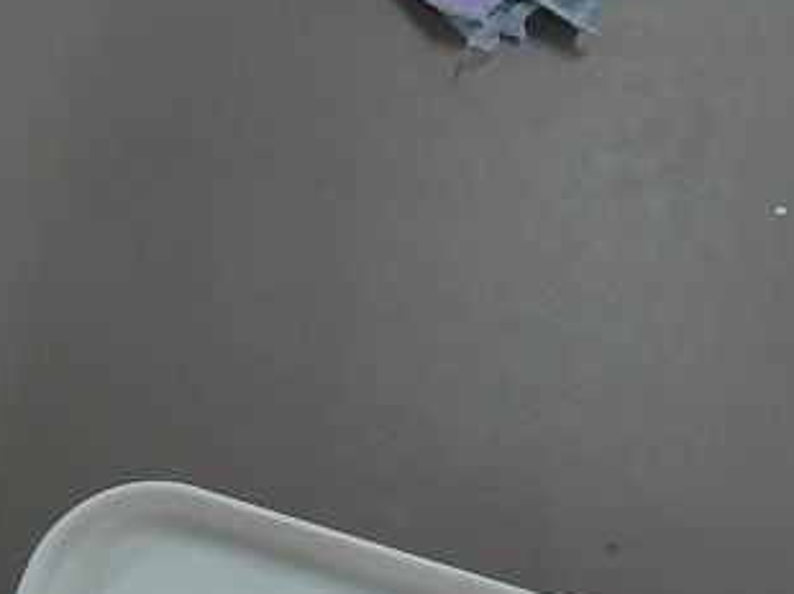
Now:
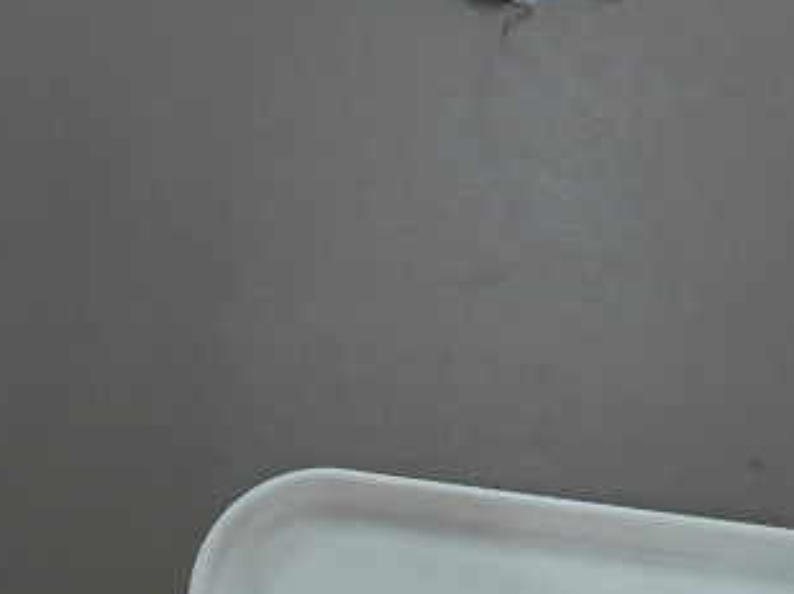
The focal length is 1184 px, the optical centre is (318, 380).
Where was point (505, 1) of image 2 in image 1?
[463, 44]
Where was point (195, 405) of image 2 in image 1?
[74, 399]
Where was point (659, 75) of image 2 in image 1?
[601, 141]
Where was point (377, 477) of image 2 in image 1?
[229, 500]
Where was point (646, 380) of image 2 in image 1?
[520, 445]
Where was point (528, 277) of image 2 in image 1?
[426, 325]
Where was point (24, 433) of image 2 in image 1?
out of view
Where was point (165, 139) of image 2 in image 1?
[100, 132]
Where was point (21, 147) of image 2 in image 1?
out of view
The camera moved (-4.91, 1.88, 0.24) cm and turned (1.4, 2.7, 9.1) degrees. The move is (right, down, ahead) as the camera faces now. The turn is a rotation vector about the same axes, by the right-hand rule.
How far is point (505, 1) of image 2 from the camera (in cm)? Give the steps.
Same point in image 1: (463, 44)
Lens distortion: small
Without the rotation = (463, 44) rotated by (-1.4, -2.7, -9.1) degrees = (354, 62)
Shift in x = 354 - 505 = -151 px
Pixels from centre = 354 - 318 = 36 px
Depth = (focal length * move right - pixels from centre * move ahead) / shift = (1184 * (-4.91) - 36 * 0.24) / (-151) = (-5813.44 - 8.64) / (-151) = -5822.08 / (-151) = 38.6 cm
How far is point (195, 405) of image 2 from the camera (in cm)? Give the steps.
Same point in image 1: (74, 399)
Lens distortion: small
Without the rotation = (74, 399) rotated by (-1.4, -2.7, -9.1) degrees = (24, 471)
Shift in x = 24 - 195 = -171 px
Pixels from centre = 24 - 318 = -294 px
Depth = (focal length * move right - pixels from centre * move ahead) / shift = (1184 * (-4.91) - (-294) * 0.24) / (-171) = (-5813.44 - (-70.56)) / (-171) = -5742.88 / (-171) = 33.6 cm
